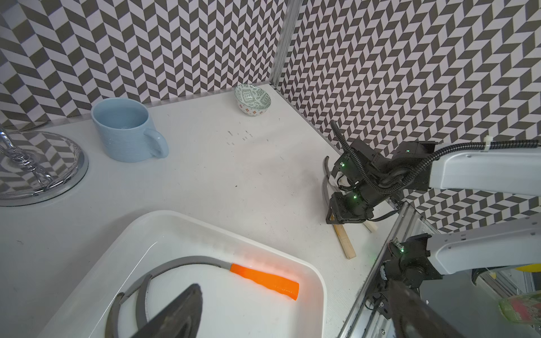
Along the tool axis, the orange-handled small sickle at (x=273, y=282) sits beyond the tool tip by 0.19 metres.
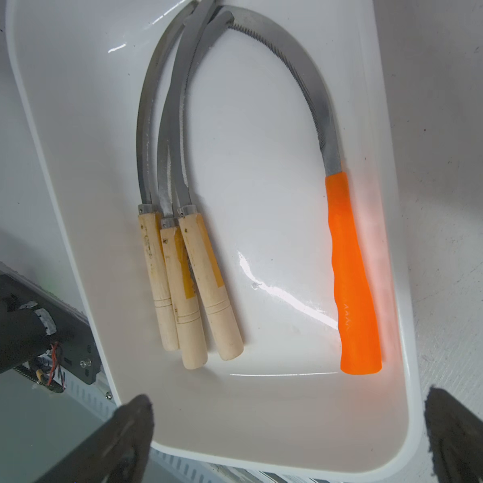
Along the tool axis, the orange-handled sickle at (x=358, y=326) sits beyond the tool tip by 0.09 metres.
